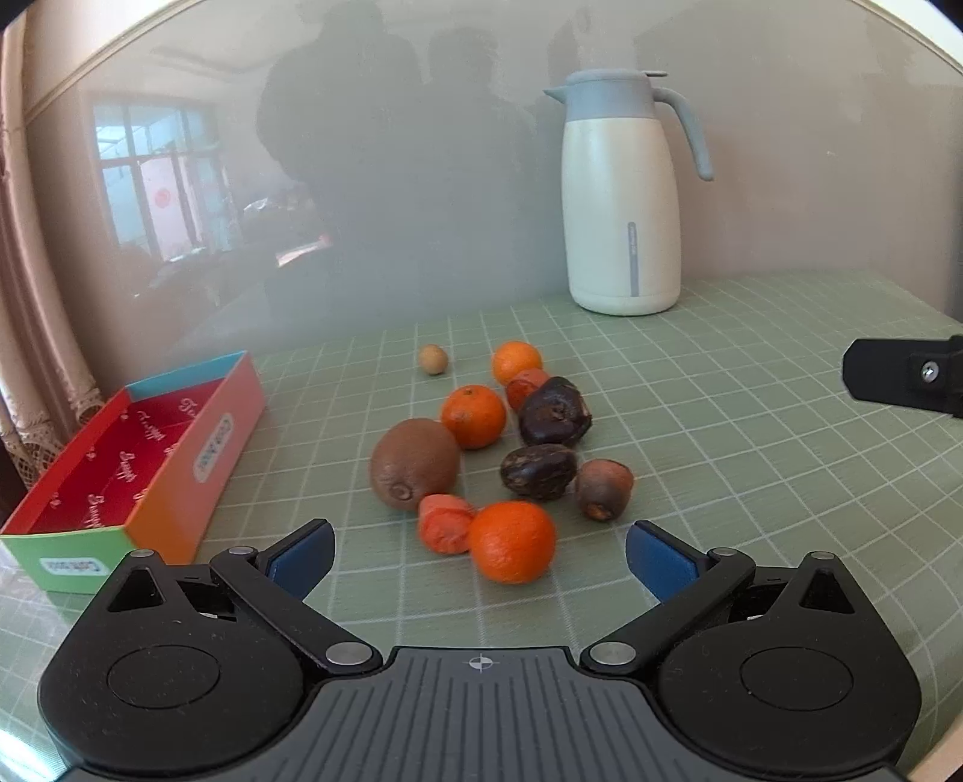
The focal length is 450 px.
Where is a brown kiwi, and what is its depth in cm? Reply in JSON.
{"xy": [416, 460], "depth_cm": 23.3}
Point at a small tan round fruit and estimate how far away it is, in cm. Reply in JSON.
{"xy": [433, 360], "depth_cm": 38.5}
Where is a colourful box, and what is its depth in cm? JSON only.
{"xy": [162, 489], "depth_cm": 21.2}
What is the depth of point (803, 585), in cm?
6.9
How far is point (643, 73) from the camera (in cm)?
33.3
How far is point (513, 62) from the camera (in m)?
0.41
